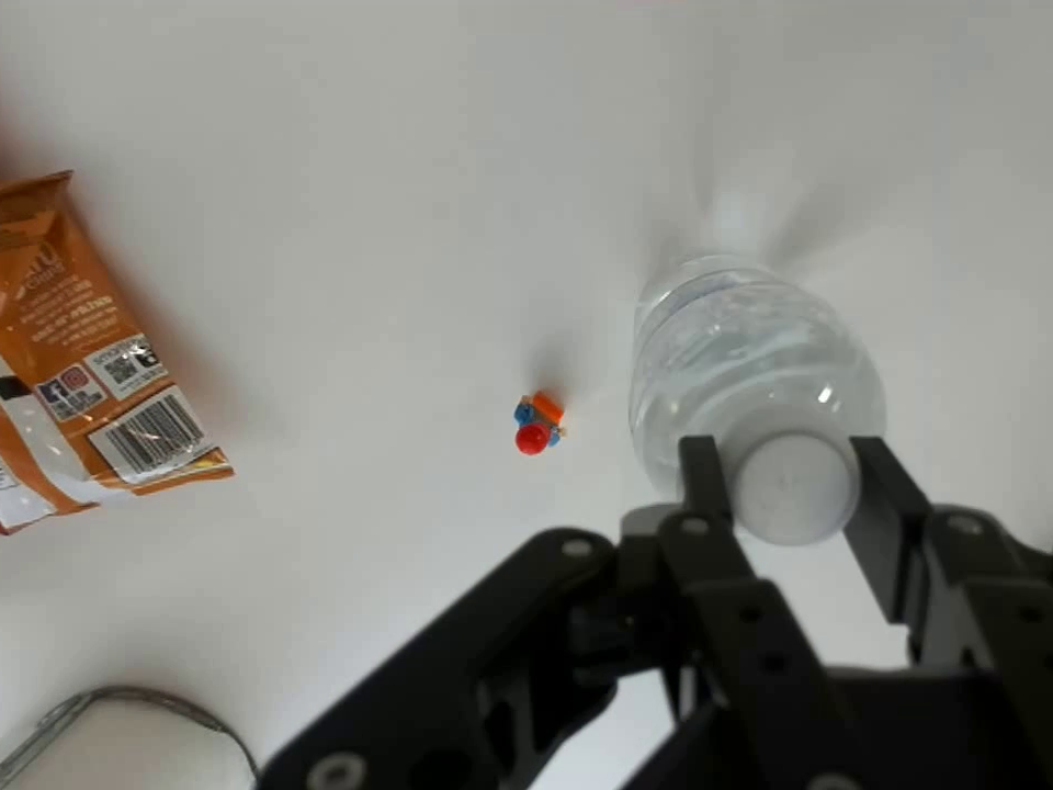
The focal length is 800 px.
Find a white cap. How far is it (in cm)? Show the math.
Position in the image: (792, 478)
Edges: (795, 431), (795, 544)
Span in pixels = 544 − 431 = 113 px
Physical span ≈ 2.3 cm
Depth = focal length × physical span ÷ span in pixels = 800 × 2.3 ÷ 113 = 16.3 cm
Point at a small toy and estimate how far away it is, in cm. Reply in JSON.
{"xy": [539, 413], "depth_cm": 34.0}
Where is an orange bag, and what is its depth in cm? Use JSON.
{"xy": [66, 424], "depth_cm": 31.6}
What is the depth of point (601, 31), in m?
0.31
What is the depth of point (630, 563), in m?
0.12
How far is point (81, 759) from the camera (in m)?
0.37
